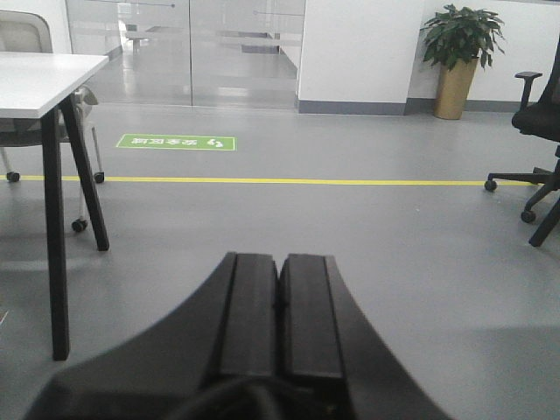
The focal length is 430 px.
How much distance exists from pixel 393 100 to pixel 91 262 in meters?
2.997

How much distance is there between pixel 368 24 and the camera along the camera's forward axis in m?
3.560

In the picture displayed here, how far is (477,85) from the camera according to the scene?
3.938 m

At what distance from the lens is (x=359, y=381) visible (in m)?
0.073

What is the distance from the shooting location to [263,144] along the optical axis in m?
3.031

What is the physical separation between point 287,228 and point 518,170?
177.9cm

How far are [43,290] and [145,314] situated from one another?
15.62 inches

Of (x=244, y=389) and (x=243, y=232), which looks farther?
(x=243, y=232)

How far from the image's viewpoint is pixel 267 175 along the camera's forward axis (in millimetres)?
2537

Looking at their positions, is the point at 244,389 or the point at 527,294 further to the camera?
the point at 527,294

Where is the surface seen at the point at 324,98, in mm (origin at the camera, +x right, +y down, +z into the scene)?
(481, -801, 3758)

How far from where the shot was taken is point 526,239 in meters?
2.002

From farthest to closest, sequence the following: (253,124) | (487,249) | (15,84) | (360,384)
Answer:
(253,124)
(487,249)
(15,84)
(360,384)

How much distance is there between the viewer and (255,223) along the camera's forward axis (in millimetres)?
2007

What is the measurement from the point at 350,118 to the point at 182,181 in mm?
1916

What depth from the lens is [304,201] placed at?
223.9 cm

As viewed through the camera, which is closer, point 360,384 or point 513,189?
point 360,384

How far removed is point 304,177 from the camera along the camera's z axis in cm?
253.6

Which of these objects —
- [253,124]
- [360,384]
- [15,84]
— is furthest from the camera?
[253,124]

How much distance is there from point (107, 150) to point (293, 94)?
1.750 metres

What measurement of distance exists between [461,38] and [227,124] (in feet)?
6.574

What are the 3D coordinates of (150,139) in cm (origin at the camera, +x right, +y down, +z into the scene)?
(-82.1, -35.4, 301.1)

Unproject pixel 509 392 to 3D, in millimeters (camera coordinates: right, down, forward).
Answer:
(669, 562, 1201)
